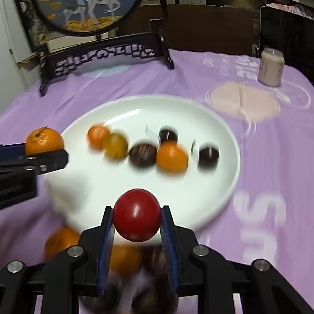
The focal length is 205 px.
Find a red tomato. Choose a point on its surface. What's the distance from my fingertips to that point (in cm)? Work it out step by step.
Where the fingertips would meet: at (140, 217), depth ~ 12.9 cm
Red tomato: at (137, 215), depth ~ 10.4 cm
Forward = object depth - fingertip depth = 10.4 - 12.9 = -2.5 cm
Right of the fingertips ~ -0.2 cm
Down from the fingertips ~ -0.8 cm
Total distance = sqrt(forward**2 + right**2 + down**2) = sqrt((-2.5)**2 + (-0.2)**2 + (-0.8)**2) = 2.6 cm
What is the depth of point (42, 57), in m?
0.503
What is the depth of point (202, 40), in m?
0.993
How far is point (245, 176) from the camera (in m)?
0.246
